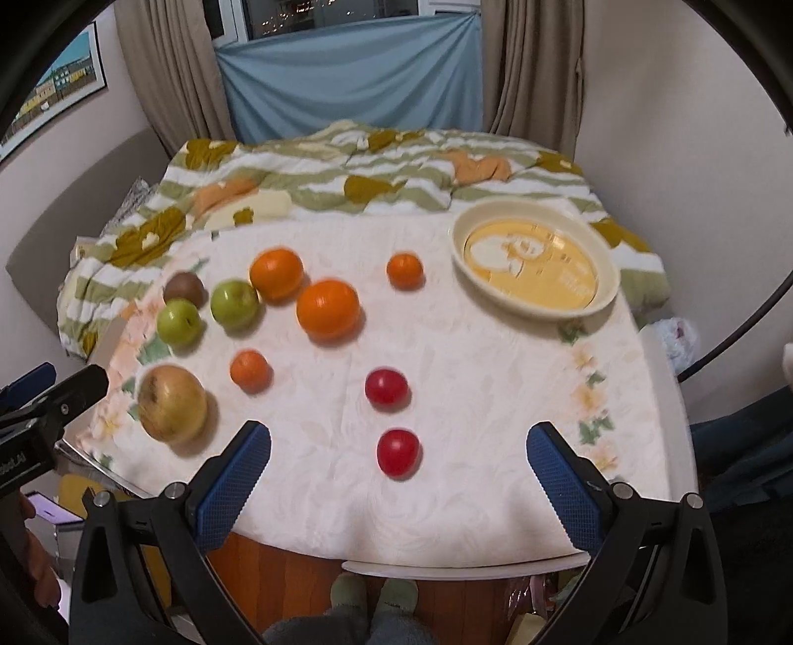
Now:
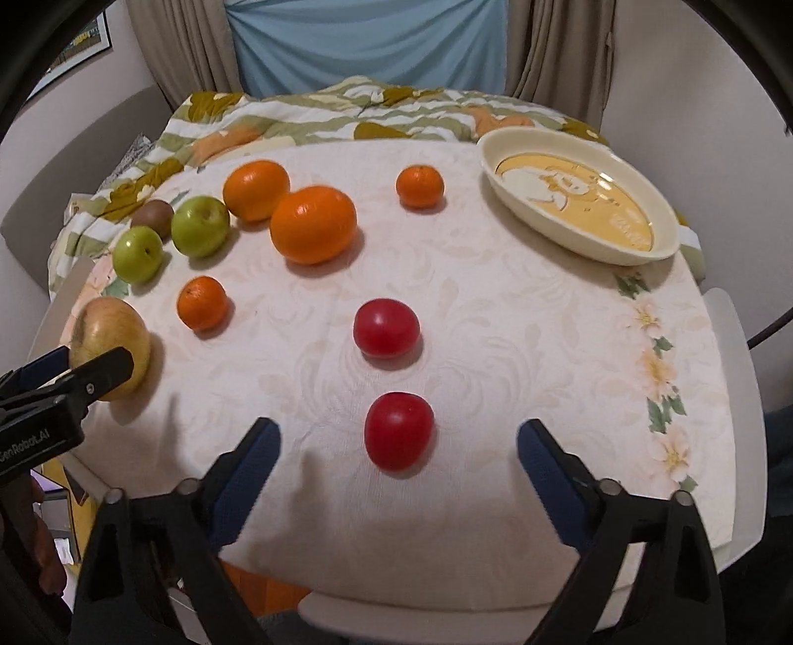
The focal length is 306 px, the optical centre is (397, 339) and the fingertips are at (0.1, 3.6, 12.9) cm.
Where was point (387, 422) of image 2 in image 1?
[390, 447]
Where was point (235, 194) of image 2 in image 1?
[261, 279]
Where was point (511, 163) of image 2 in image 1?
[477, 235]
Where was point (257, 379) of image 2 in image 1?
[299, 424]
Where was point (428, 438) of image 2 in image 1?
[416, 456]
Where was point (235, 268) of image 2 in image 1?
[268, 339]
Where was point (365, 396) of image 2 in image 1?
[375, 432]
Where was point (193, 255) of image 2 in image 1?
[230, 326]
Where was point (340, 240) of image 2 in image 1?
[349, 321]
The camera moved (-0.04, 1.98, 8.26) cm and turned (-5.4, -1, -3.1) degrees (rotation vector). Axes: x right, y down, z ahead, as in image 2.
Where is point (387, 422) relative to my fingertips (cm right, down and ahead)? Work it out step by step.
In image 1: (390, 447)
Lens distortion: small
Corrected for the turn = (390, 447) rotated by (5.4, 1, 3.1) degrees = (391, 415)
Shift in y = 415 − 422 = -7 px, too small to triangulate
Estimated depth ≈ 11.9 cm
Right of the camera = (x − centre x) × depth / focal length = (387 − 397) × 11.9 / 306 = -0.4 cm
Down from the camera = (y − centre y) × depth / focal length = (422 − 339) × 11.9 / 306 = 3.2 cm
From the fingertips = (right, down, depth) − fingertips = (-0.4, 3.2, 11.9) − (0.1, 3.6, 12.9) = (-0.5, -0.4, -1.0) cm
Between the fingers? yes
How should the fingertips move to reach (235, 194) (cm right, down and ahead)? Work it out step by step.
In image 1: (261, 279)
Lens distortion: too large to triangulate
Estimated depth ≈ 19.6 cm
Right of the camera ≈ -12.7 cm
Down from the camera ≈ -11.4 cm
From the fingertips = (right, down, depth) − fingertips = (-12.7, -11.4, 19.6) − (0.1, 3.6, 12.9) = (-12.8, -15.0, 6.7) cm
Between the fingers? no
